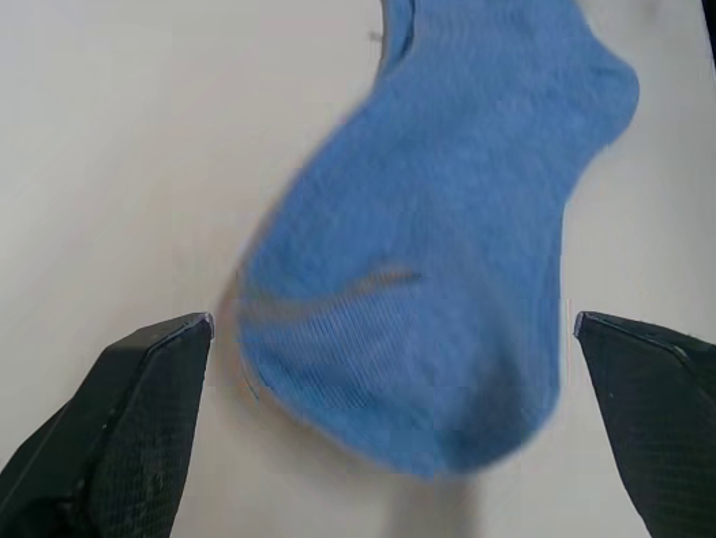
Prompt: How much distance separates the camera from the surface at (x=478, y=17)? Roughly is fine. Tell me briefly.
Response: Relative to the camera, the surface at (x=478, y=17) sits at a depth of 0.22 metres.

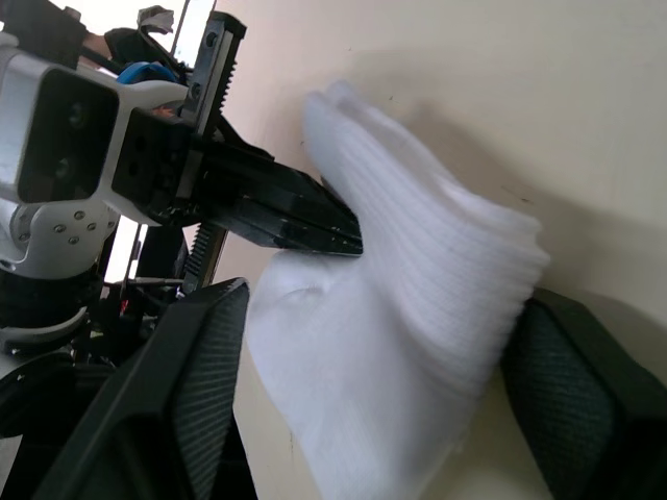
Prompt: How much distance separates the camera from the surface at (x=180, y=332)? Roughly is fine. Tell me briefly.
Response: Relative to the camera, the surface at (x=180, y=332) sits at a depth of 0.07 metres.

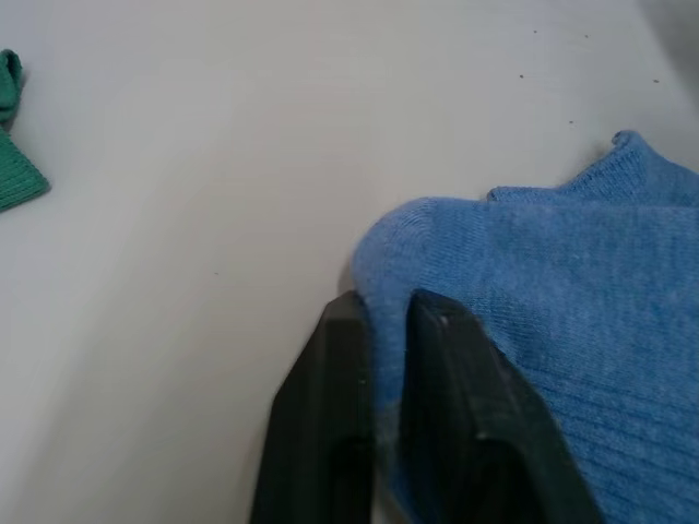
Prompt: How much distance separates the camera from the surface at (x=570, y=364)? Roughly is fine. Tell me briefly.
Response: Relative to the camera, the surface at (x=570, y=364) sits at a depth of 0.09 metres.

